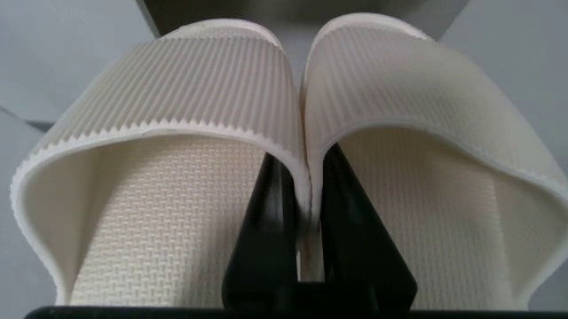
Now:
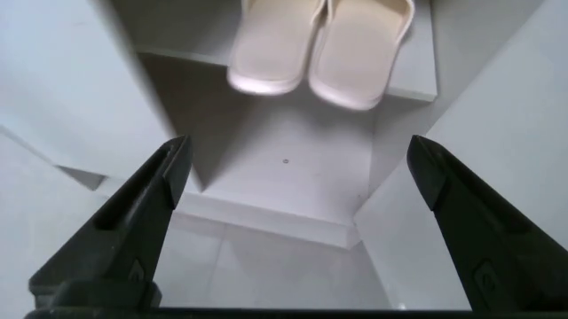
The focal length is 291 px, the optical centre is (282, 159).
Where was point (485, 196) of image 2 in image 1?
on the gripper
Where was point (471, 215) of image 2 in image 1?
on the gripper
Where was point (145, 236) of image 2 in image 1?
on the gripper
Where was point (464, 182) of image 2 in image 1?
on the gripper
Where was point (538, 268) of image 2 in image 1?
on the gripper
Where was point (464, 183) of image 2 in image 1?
on the gripper
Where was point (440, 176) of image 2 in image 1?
on the gripper
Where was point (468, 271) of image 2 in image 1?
on the gripper
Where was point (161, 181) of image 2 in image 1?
on the gripper
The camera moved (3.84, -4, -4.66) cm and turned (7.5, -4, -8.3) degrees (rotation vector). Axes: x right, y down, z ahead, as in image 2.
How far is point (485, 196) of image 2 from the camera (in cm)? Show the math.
Same point in image 1: it moves with the camera, so can't triangulate
Depth by eye ≈ 8.6 cm
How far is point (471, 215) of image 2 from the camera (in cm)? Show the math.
Same point in image 1: it moves with the camera, so can't triangulate
Depth by eye ≈ 8.6 cm
